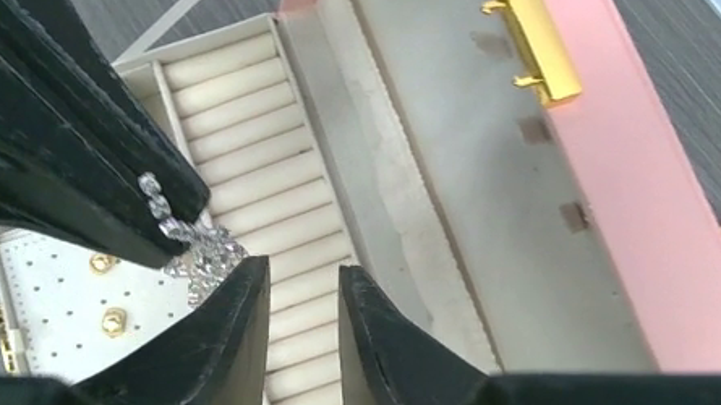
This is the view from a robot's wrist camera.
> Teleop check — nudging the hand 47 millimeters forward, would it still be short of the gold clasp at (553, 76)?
No
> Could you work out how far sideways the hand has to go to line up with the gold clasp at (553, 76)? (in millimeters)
53 millimeters right
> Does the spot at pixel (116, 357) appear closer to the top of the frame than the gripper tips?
No
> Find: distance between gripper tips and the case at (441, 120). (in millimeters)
Roughly 107 millimeters
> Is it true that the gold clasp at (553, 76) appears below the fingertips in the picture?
No
